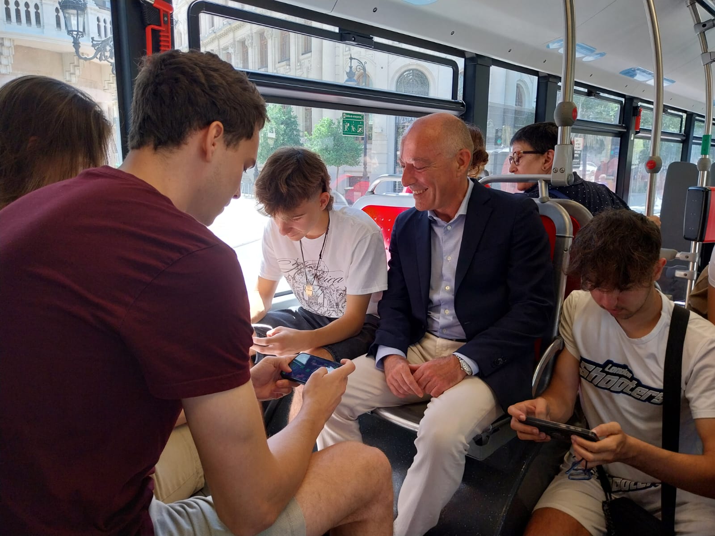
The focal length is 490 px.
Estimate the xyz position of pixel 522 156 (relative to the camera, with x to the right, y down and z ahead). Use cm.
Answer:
(113, -77, 340)

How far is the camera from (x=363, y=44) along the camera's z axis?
3.34 metres

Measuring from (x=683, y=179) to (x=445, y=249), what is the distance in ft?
15.2

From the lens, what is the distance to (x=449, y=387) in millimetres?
1917

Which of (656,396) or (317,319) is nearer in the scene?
(656,396)

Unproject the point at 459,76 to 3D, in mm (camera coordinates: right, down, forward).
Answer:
(877, -1655, 4266)

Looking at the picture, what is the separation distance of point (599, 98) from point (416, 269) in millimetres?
5382

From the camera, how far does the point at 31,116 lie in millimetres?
1366

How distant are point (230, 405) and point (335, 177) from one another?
114 inches

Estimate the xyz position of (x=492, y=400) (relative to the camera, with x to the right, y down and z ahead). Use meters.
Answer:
(0.52, 0.51, 1.89)

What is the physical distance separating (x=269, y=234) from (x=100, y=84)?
1047 millimetres

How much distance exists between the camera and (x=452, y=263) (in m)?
2.21

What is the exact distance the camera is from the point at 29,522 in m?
0.81

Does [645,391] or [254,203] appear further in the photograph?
[254,203]

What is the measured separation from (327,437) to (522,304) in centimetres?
102

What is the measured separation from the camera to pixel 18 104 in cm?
136

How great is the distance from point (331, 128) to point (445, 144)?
1.36 m

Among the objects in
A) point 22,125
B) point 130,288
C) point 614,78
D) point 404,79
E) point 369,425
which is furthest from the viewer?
point 614,78

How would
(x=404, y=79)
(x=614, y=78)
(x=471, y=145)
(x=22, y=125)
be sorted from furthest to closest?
(x=614, y=78)
(x=404, y=79)
(x=471, y=145)
(x=22, y=125)

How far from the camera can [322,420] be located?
3.98ft

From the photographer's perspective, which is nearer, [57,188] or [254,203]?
[57,188]

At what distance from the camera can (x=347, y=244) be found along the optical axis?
7.71 ft

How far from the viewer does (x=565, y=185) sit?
2.16m
